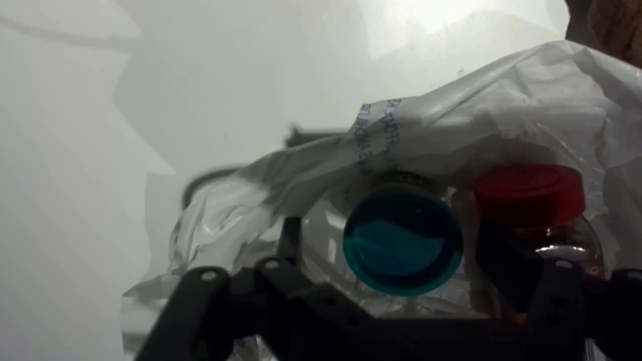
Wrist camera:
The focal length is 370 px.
(1) If the image were rotated 90 degrees counterclockwise, would the teal cup be above or below the red lid?
Solution: below
(2) Which of the red lid or the teal cup does not have the other one to its left, from the camera's view?
Solution: the teal cup
